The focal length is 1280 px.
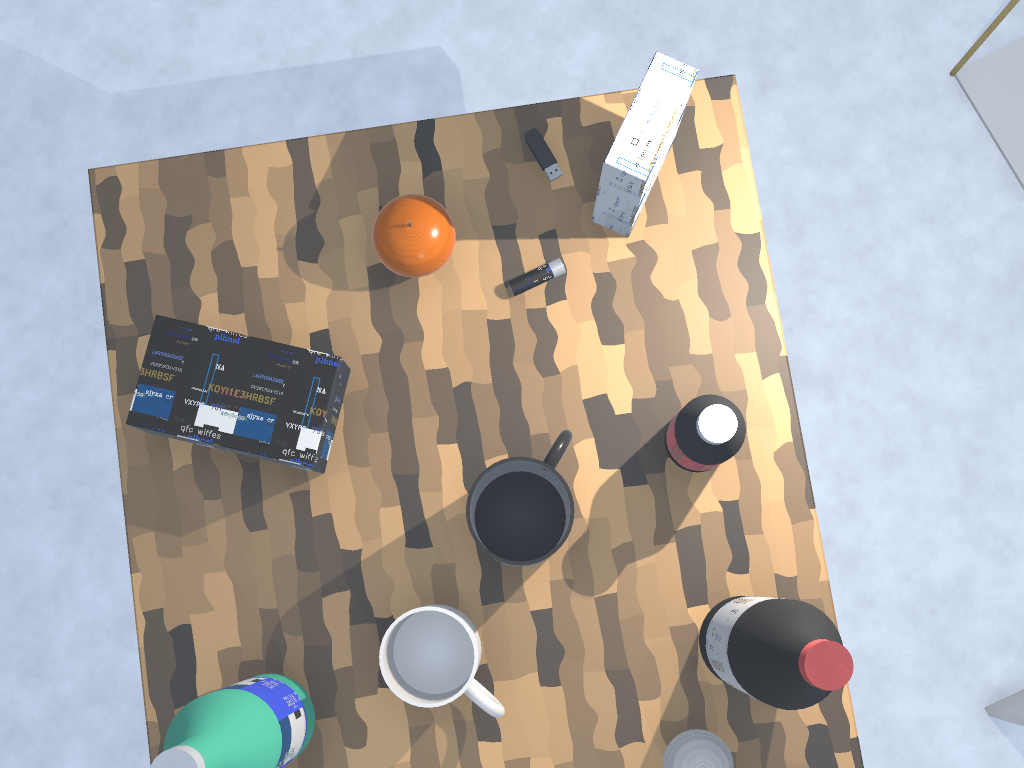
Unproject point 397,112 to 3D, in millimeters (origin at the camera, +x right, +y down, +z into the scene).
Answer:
(-190, -451, 2134)

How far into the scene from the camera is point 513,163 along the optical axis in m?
1.146

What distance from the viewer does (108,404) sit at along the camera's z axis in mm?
2064

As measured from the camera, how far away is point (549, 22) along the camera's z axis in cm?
215.6

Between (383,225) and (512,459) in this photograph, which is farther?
(383,225)

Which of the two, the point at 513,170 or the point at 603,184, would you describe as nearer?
the point at 603,184

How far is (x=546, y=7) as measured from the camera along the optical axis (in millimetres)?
2160

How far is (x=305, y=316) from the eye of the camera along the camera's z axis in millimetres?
1126

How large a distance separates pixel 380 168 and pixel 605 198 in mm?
217

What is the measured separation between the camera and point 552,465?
1014mm

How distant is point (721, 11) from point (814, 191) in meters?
0.345

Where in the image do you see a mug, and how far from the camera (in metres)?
(434, 659), 1.077 metres

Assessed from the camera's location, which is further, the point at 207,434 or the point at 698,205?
the point at 698,205

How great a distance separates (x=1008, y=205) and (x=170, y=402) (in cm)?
155.0

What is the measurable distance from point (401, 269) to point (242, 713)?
0.393 m

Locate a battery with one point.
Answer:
(537,277)

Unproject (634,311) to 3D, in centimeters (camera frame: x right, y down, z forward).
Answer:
(10.7, -6.4, 112.5)

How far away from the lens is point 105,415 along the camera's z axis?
2061mm

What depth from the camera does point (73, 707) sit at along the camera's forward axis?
78.48 inches
